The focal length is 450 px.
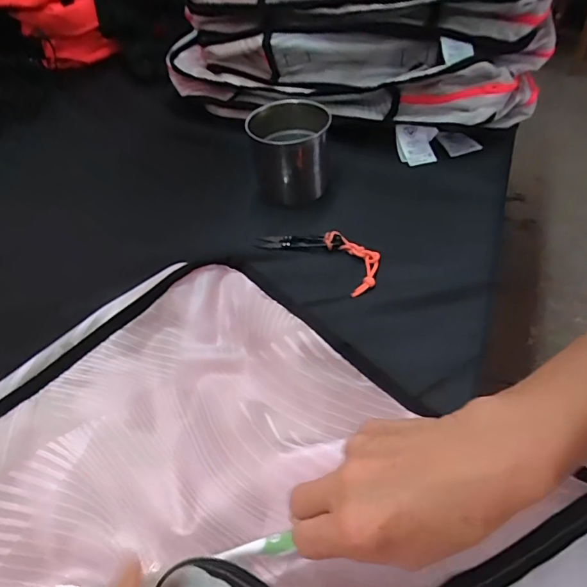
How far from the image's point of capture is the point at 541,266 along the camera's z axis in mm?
1378

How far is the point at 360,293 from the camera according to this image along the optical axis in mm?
465

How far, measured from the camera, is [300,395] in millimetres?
347

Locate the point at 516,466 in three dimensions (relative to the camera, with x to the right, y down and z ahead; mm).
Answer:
(112, 87, 227)

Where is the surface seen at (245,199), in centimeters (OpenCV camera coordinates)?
(-7.1, -13.9, 67.1)

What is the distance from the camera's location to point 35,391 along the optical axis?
342 millimetres

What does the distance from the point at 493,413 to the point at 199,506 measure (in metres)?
0.200

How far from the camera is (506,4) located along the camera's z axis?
0.556m

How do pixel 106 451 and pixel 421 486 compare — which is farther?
pixel 106 451

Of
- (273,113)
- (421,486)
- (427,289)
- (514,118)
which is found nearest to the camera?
(421,486)

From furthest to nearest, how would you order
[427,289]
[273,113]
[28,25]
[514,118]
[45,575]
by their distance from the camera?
[28,25] > [514,118] > [273,113] > [427,289] > [45,575]

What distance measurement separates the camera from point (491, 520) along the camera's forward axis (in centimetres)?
22.1

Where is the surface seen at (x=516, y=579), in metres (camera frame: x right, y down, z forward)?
(0.133, 0.171, 0.271)

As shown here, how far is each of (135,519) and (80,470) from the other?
0.172 ft

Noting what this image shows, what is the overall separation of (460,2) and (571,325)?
107.7cm

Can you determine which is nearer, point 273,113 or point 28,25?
point 273,113

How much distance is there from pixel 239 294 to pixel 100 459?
0.537 ft

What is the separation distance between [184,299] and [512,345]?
1.130 meters

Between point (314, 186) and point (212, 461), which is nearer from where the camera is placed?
point (212, 461)

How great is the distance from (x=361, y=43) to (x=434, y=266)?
0.366m

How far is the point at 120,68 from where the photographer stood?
35.19 inches

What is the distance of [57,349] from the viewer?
365 mm

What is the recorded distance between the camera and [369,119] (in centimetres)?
64.3
